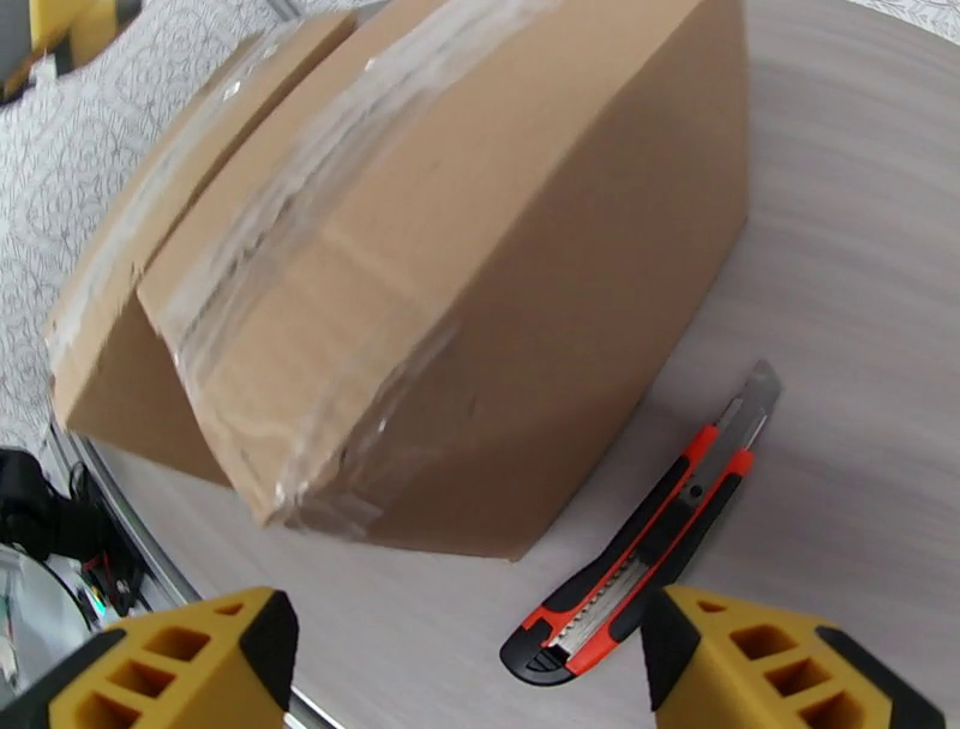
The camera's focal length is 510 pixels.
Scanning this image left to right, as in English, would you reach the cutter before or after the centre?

after

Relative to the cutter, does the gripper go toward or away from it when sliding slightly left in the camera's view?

away from

